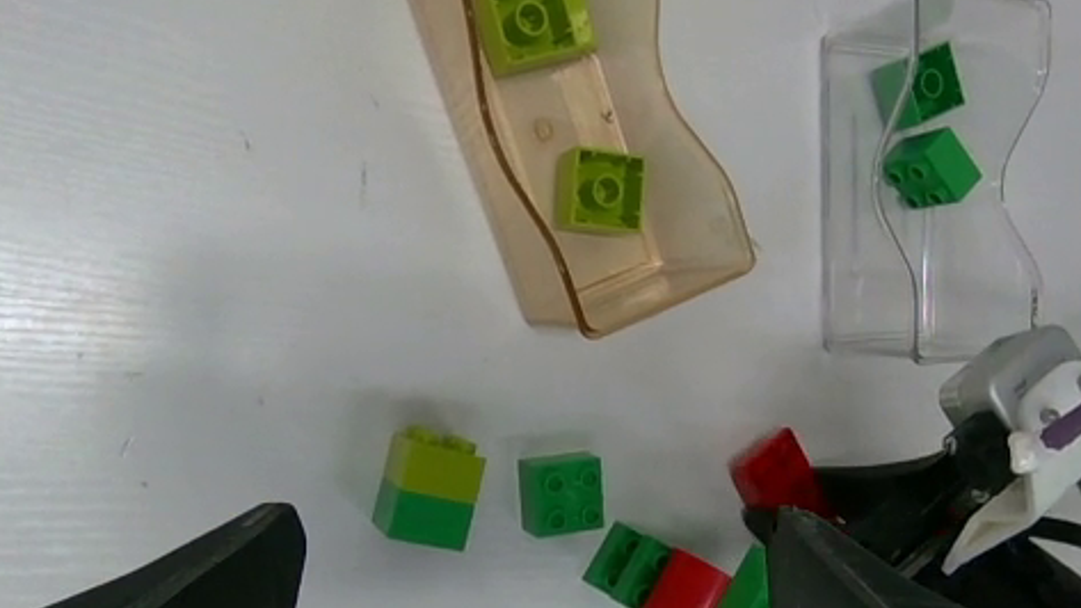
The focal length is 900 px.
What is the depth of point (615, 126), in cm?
39.4
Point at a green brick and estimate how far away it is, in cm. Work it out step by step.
Pixel: (931, 168)
Edges: (907, 137), (950, 201)
Apparent size = √((950 - 907)² + (201 - 137)²) = 77 px
True size ≈ 3.8 cm
Distance = focal length × true size / apparent size = 900 × 3.8 / 77 = 44.4 cm
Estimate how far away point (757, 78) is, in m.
0.42
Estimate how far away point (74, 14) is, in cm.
31.2
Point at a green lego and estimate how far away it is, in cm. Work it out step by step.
Pixel: (535, 21)
Edges: (478, 33), (585, 8)
Apparent size = √((585 - 478)² + (33 - 8)²) = 110 px
True size ≈ 4.5 cm
Distance = focal length × true size / apparent size = 900 × 4.5 / 110 = 36.8 cm
